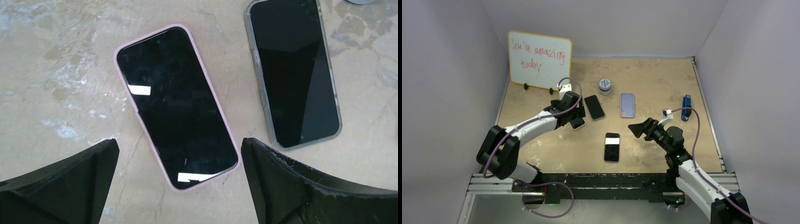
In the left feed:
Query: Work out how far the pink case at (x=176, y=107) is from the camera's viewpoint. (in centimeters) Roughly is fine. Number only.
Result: 20
